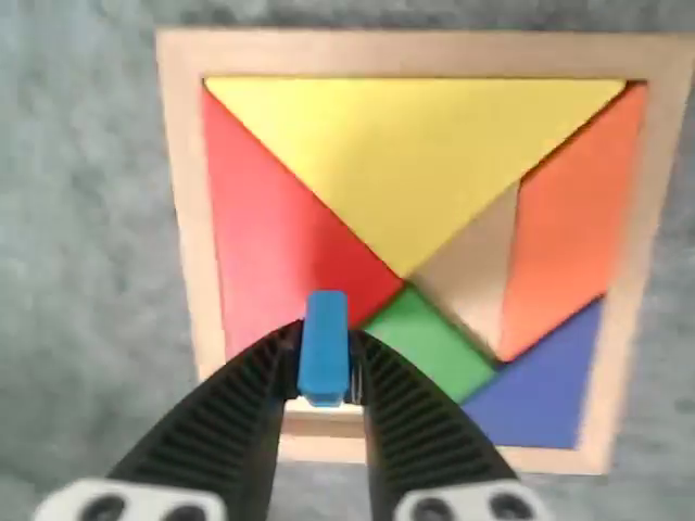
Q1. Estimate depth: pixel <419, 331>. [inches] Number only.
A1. 5.4

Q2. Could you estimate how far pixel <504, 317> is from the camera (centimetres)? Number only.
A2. 13.3

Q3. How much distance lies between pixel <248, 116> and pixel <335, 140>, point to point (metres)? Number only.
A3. 0.022

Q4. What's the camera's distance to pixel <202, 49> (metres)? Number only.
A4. 0.117

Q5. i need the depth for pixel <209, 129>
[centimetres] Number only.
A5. 12.3

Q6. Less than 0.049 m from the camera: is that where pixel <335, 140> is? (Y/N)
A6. N

